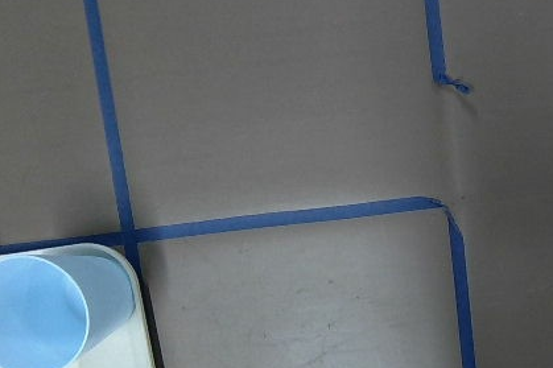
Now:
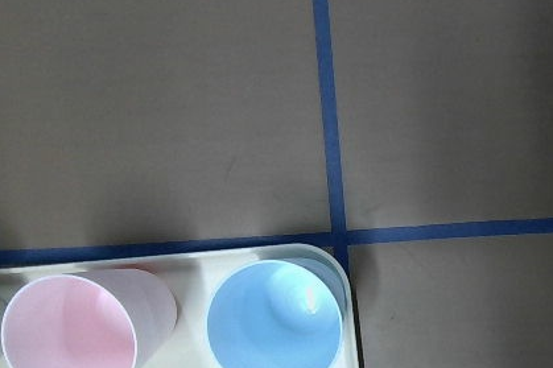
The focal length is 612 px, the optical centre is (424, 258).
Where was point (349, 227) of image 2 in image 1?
[137, 226]
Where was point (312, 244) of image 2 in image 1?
[100, 244]
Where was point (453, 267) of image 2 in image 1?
[236, 257]
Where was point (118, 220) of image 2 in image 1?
out of view
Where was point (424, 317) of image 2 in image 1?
[214, 305]
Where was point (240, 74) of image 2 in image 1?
[27, 91]
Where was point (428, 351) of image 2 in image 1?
[220, 337]
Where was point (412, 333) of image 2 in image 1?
[204, 320]
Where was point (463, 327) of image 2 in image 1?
[251, 313]
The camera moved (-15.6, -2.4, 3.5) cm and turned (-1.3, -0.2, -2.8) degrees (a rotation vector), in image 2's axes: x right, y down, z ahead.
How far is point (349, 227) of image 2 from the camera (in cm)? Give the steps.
In image 1: (137, 226)
Lens distortion: small
Corrected for the turn = (137, 226) rotated by (1.3, 0.2, 2.8) degrees = (141, 198)
Disparity in x = 141 − 349 = -208 px
Pixels from centre = 141 − 424 = -283 px
Depth = (focal length × move right − pixels from centre × move ahead) / disparity = (612 × (-15.6) − (-283) × 3.5) / (-208) = (-9547.2 − (-990.5)) / (-208) = -8556.7 / (-208) = 41.1 cm
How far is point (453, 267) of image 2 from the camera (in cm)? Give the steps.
In image 1: (236, 257)
Lens distortion: small
Corrected for the turn = (236, 257) rotated by (1.3, 0.2, 2.8) degrees = (239, 234)
Disparity in x = 239 − 453 = -214 px
Pixels from centre = 239 − 424 = -185 px
Depth = (focal length × move right − pixels from centre × move ahead) / disparity = (612 × (-15.6) − (-185) × 3.5) / (-214) = (-9547.2 − (-647.5)) / (-214) = -8899.7 / (-214) = 41.6 cm
